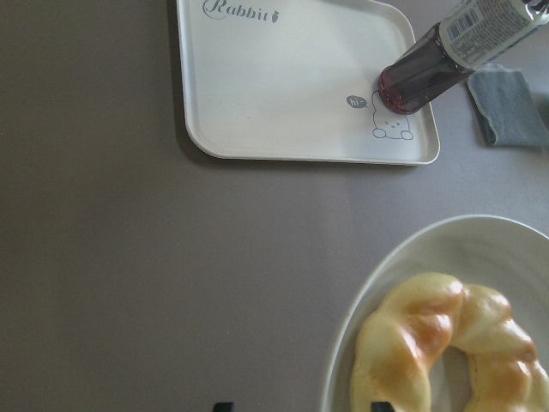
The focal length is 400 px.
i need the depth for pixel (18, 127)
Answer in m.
0.312
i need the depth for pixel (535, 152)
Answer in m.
0.578
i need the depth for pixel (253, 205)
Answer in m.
0.376
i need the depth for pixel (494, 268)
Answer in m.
0.225
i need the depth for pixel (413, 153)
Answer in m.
0.475
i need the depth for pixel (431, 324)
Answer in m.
0.177
